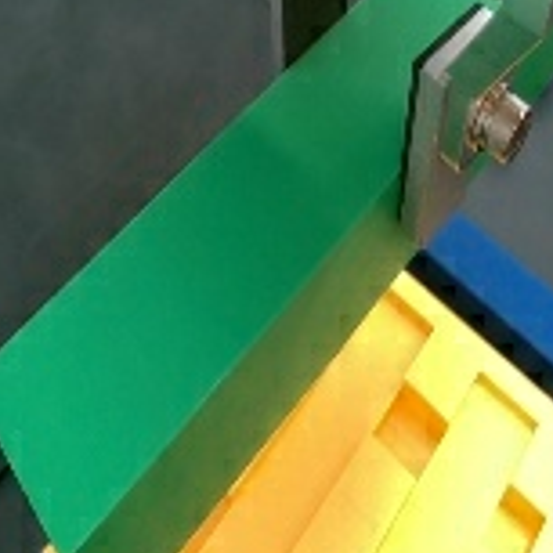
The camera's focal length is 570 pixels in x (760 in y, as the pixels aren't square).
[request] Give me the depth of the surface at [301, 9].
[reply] 13.7 cm
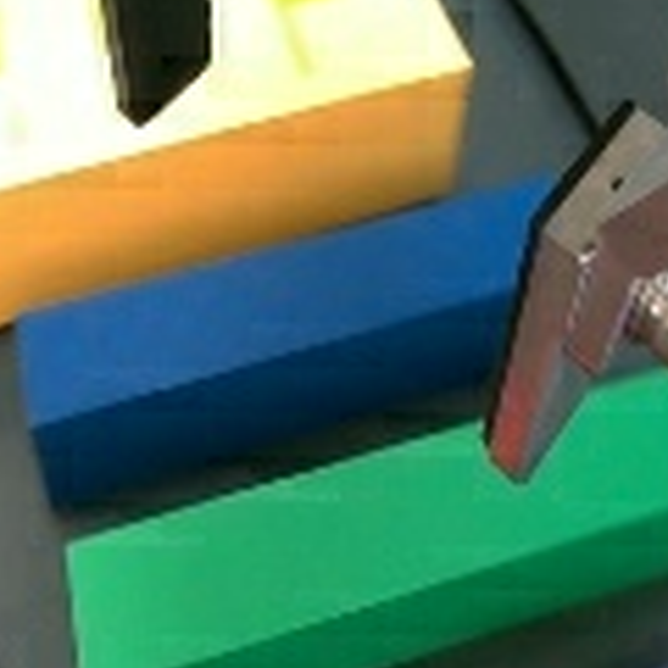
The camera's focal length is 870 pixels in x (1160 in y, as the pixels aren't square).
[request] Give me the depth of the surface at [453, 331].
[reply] 30.9 cm
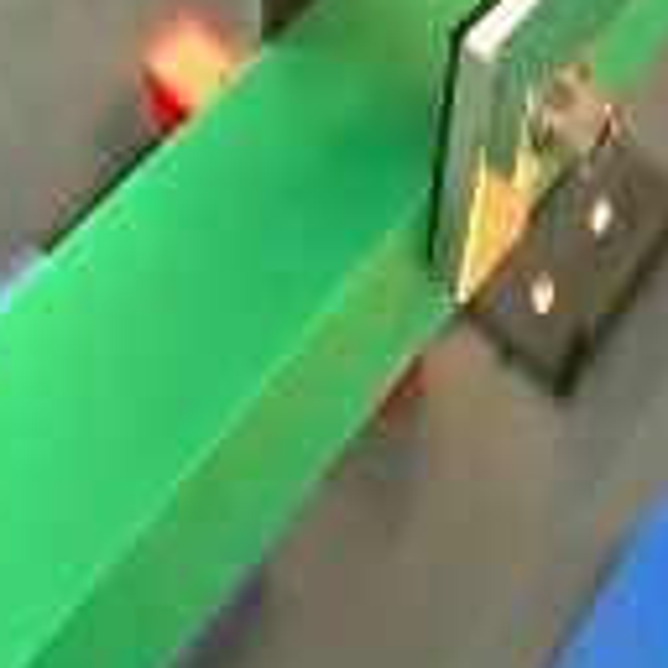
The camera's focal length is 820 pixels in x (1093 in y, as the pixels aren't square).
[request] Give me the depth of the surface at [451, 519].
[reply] 35.8 cm
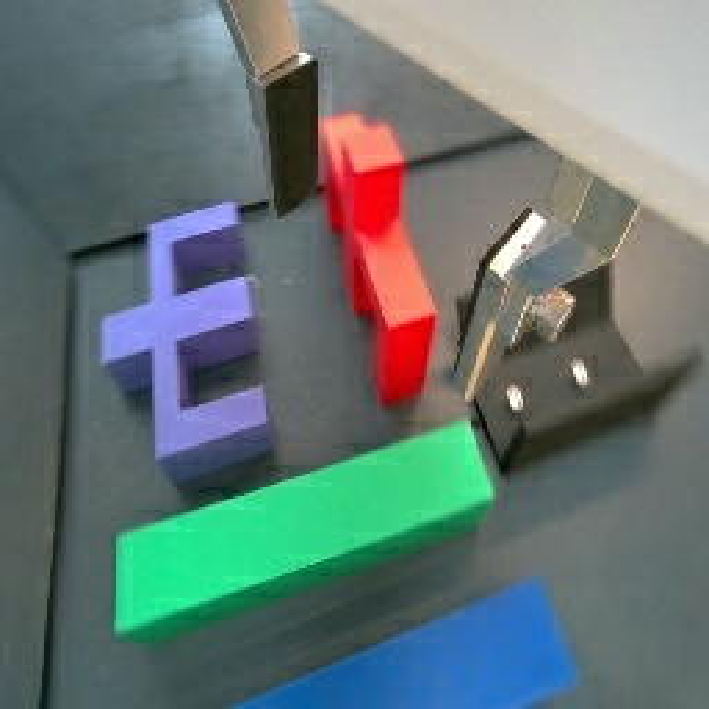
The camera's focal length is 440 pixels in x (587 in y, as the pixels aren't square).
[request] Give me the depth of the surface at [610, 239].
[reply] 9.4 cm
